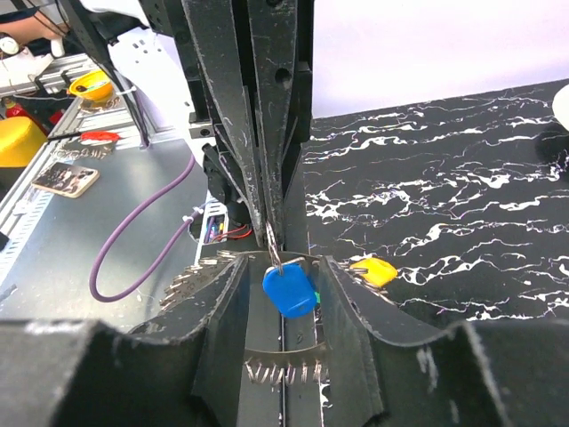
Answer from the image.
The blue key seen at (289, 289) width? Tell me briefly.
The width across the blue key seen at (289, 289) works out to 2.1 cm.
